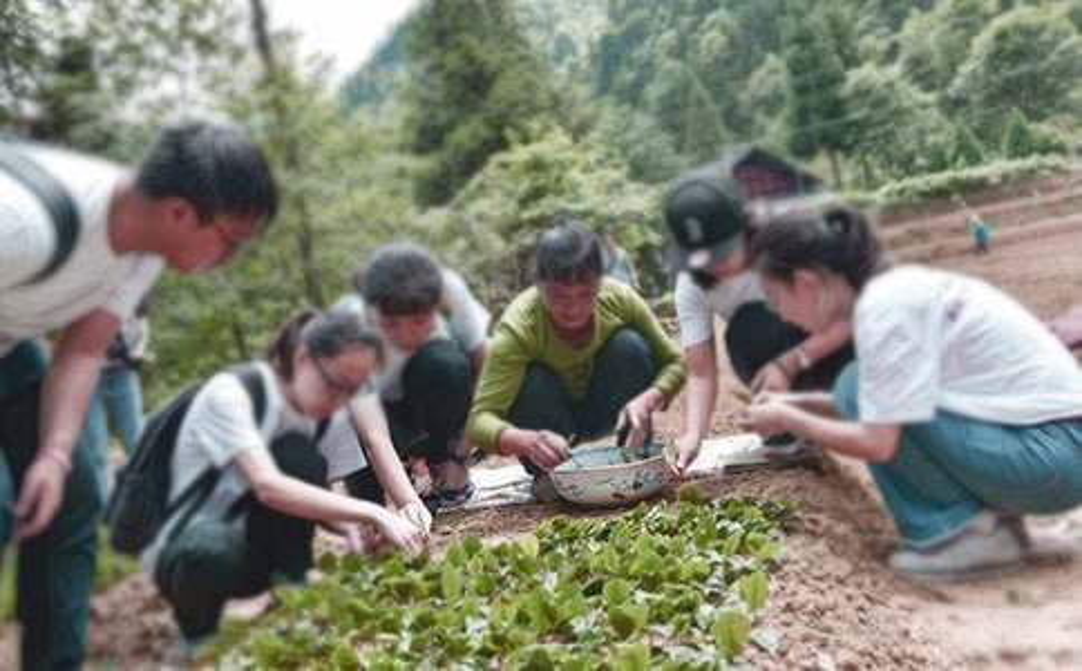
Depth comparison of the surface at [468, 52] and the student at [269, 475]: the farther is the surface at [468, 52].
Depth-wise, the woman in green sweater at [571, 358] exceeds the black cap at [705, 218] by 82 cm.
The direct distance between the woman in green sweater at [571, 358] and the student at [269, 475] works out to 136 cm.
